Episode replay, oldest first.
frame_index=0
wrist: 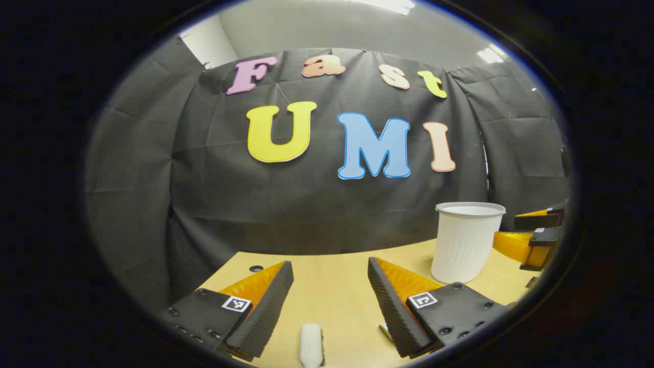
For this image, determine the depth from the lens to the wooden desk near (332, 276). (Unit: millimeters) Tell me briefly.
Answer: Depth: 479 millimeters.
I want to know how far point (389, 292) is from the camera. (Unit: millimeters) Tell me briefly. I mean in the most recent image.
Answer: About 80 millimeters from the camera.
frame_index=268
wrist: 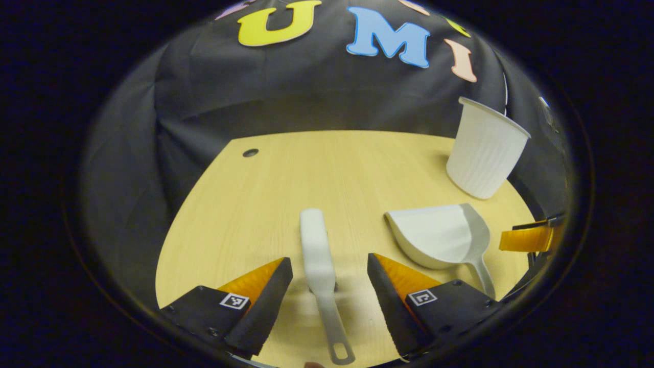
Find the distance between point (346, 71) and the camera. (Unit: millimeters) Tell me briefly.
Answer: 359 millimeters from the camera.
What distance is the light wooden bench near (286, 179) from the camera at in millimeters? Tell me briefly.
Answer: Roughly 390 millimeters from the viewpoint.
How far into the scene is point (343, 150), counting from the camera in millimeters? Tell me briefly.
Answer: 479 millimeters or so.
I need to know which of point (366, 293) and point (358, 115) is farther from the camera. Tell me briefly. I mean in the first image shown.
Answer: My answer is point (358, 115).
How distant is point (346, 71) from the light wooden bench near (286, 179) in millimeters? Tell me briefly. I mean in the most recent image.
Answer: Best guess: 388 millimeters.
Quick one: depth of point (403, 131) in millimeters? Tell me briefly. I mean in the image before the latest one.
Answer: Point (403, 131) sits about 664 millimeters away.
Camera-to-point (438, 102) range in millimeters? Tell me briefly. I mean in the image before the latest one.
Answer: 676 millimeters, roughly.
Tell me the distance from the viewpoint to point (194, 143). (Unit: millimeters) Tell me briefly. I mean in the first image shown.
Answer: It's 623 millimeters away.
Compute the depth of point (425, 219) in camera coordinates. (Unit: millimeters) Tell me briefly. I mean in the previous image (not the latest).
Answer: Depth: 682 millimeters.
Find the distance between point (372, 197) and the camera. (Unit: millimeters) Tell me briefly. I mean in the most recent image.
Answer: The camera is 341 millimeters from point (372, 197).
